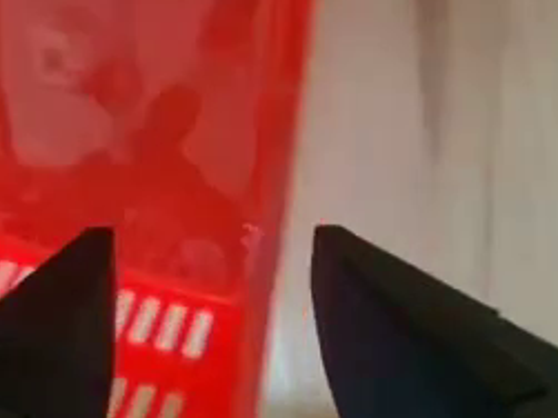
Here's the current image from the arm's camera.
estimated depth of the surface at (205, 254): 22 cm
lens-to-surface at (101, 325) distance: 8 cm
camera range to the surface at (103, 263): 9 cm
